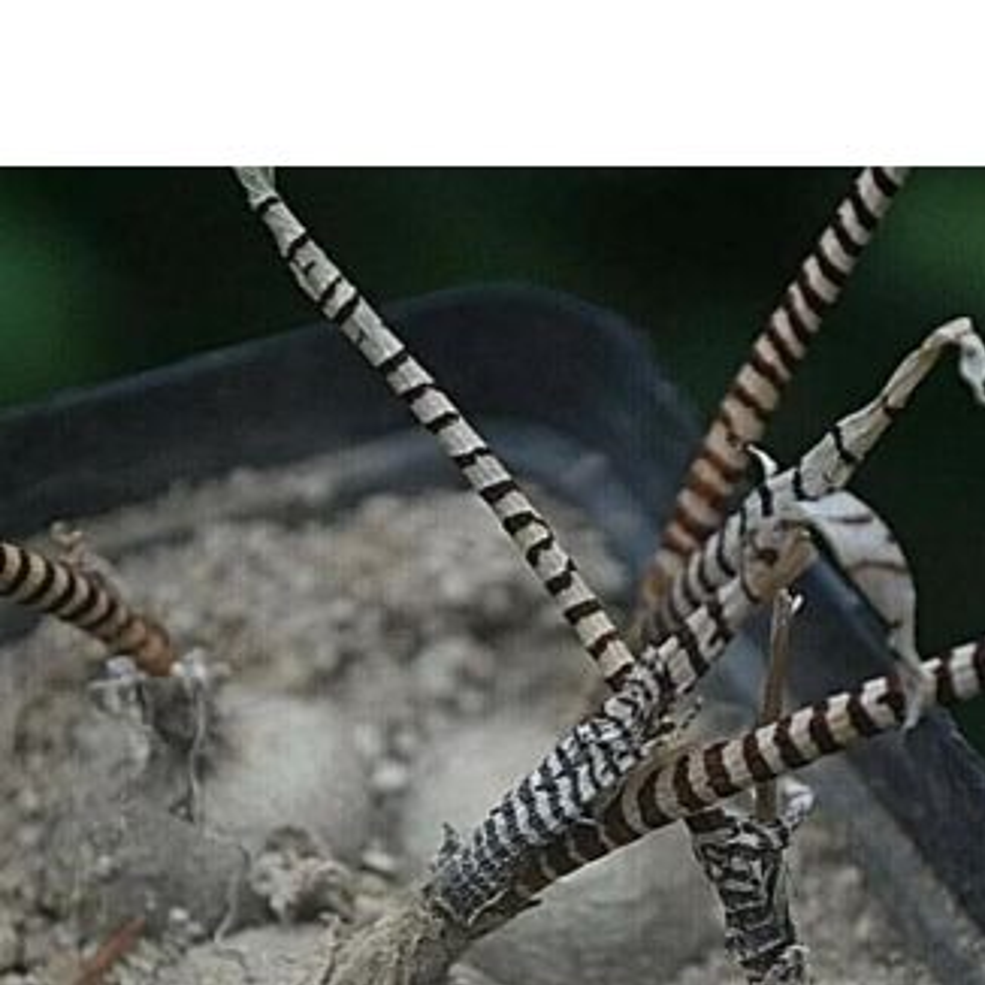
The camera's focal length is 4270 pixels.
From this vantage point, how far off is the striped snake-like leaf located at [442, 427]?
Along the camera's viewing axis, the striped snake-like leaf located at [442, 427] is 37 cm out.

